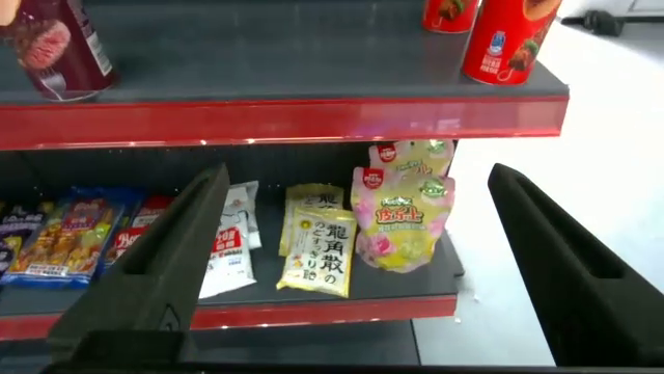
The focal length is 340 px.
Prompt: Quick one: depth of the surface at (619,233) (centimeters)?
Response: 150.0 cm.

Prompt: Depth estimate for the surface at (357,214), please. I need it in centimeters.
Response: Somewhere near 62.0 cm.

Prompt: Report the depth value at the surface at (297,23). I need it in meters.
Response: It's 0.462 m away.

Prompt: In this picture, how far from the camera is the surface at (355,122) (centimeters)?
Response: The surface at (355,122) sits about 32.2 cm away.

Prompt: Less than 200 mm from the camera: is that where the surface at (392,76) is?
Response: No.

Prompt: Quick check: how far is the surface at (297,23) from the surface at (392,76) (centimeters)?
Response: It's about 19.4 cm.

